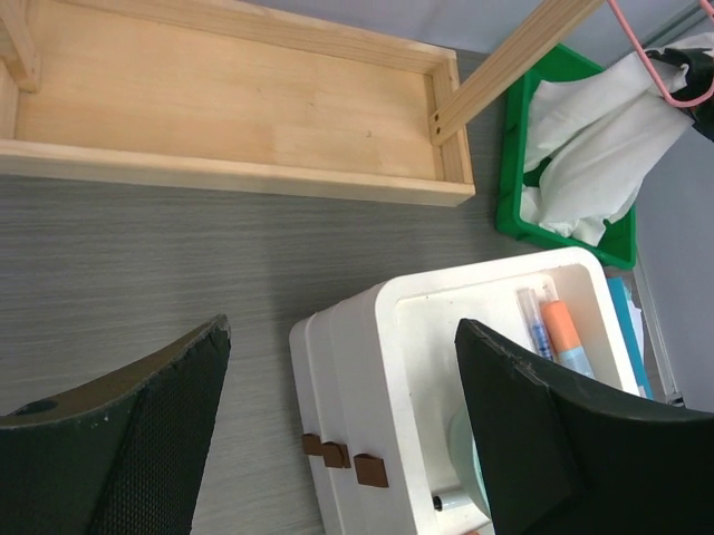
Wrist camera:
[request] Which one is more in the foreground, point (511, 469) or point (57, 343)? Use a full sentence.
[reply] Of point (511, 469) and point (57, 343), the one in front from the camera's view is point (511, 469).
[request] Depth to point (247, 95), please. (Unit: metres) Use a full sentence.
[reply] The distance between the camera and point (247, 95) comes out to 0.575 metres.
[request] What's nearer the camera in this picture, point (614, 340) or point (566, 231)? Use a full sentence.
[reply] Of point (614, 340) and point (566, 231), nearest the camera position is point (614, 340).
[request] point (542, 477) or point (286, 125) nearer to camera
Use a full sentence.
[reply] Between point (542, 477) and point (286, 125), the one that comes first in depth is point (542, 477).
[request] How much distance lies between point (286, 125) and point (542, 477), point to point (metres)? Use a full sentence.
[reply] The real-world distance between point (286, 125) and point (542, 477) is approximately 0.570 metres.
